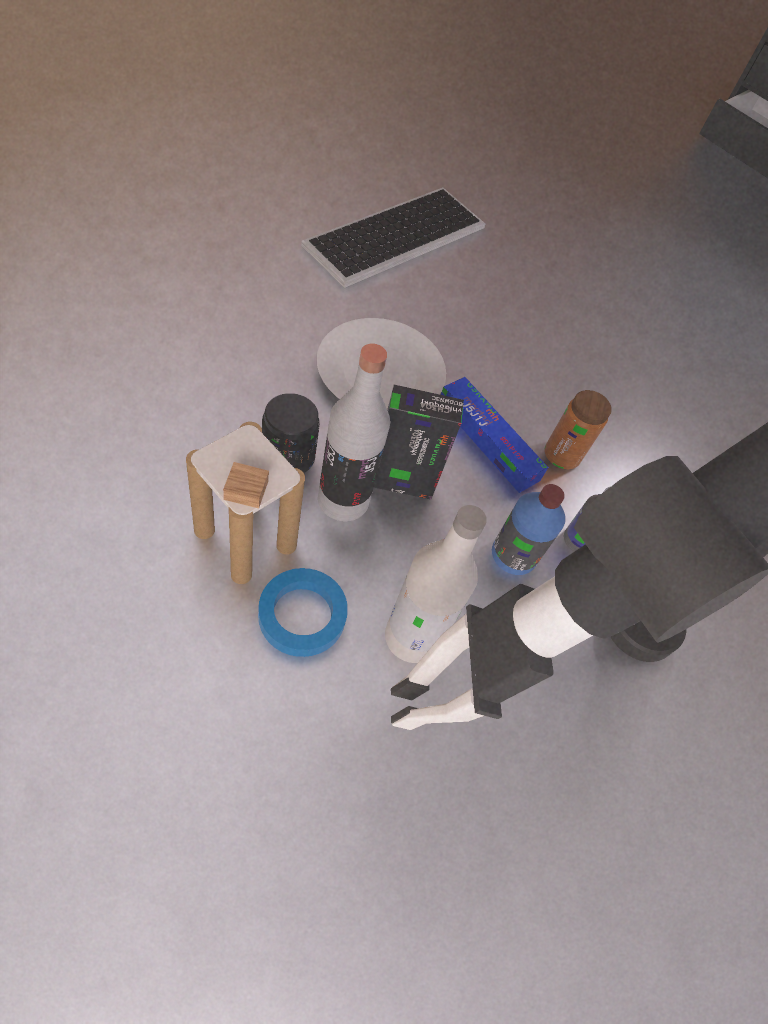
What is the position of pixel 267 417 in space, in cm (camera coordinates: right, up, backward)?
(-15.9, 12.9, -99.5)

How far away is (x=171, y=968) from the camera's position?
0.735 metres

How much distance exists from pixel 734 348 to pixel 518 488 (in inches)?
23.79

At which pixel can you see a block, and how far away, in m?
(246, 485), 0.829 m

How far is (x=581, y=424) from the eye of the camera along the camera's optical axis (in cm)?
107.3

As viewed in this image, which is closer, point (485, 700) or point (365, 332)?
point (485, 700)

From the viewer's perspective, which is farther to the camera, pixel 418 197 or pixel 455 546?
pixel 418 197

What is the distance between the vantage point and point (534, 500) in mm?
950

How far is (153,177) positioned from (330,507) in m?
0.811

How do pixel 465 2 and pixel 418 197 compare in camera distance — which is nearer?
pixel 418 197

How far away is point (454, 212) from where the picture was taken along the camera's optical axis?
57.13 inches

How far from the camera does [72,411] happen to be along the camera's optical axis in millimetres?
1073

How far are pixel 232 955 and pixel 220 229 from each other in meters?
1.148

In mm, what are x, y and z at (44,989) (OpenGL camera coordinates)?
(-330, -465, -709)

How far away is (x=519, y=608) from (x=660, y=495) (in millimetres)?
141

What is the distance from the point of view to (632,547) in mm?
436

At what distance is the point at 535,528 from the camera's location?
0.950 m

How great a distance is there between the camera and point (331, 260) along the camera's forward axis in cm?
131.6
